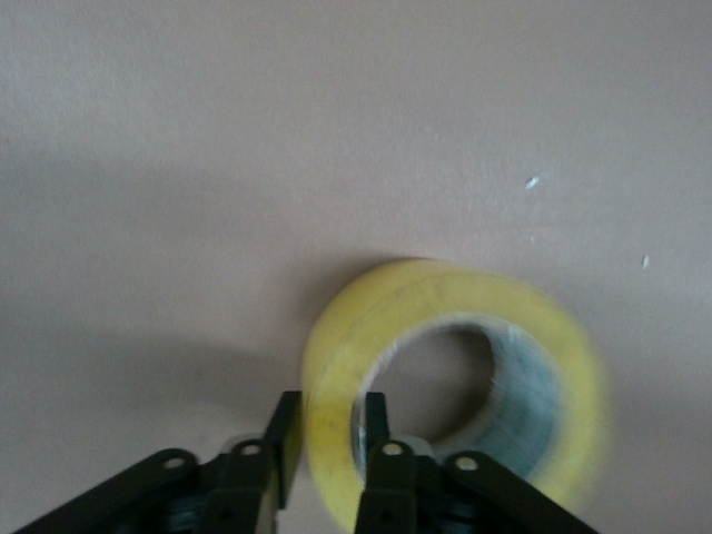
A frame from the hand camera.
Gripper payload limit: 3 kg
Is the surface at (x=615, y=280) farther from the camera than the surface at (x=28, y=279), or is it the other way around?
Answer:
the surface at (x=615, y=280)
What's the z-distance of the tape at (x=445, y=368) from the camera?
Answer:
20.1 cm
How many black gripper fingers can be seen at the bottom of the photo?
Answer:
Two
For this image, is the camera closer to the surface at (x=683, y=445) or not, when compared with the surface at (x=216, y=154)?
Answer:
no
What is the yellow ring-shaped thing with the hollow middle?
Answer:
A roll of tape
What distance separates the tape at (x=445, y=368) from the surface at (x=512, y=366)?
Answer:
3.0 cm
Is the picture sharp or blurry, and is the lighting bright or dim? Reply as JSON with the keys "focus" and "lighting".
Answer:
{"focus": "blurry", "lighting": "dim"}
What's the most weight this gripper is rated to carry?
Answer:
The gripper's payload limit is 3 kg.
